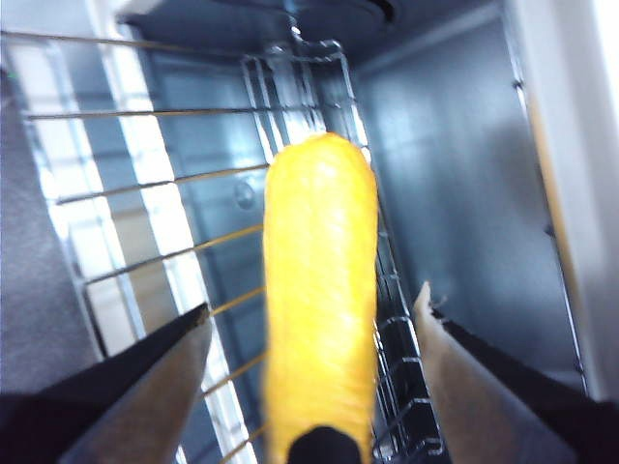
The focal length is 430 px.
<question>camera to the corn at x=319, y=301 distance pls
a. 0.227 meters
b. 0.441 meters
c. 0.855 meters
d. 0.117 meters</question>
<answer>d</answer>
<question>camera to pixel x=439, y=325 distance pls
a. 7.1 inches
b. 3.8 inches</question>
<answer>b</answer>
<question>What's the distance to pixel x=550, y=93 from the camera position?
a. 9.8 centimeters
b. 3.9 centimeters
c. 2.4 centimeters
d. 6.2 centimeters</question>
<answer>a</answer>
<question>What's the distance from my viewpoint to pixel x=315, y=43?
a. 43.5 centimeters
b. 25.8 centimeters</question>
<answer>b</answer>
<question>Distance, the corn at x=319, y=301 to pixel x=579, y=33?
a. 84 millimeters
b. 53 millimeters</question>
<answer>a</answer>
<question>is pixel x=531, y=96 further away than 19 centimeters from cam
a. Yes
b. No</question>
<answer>b</answer>
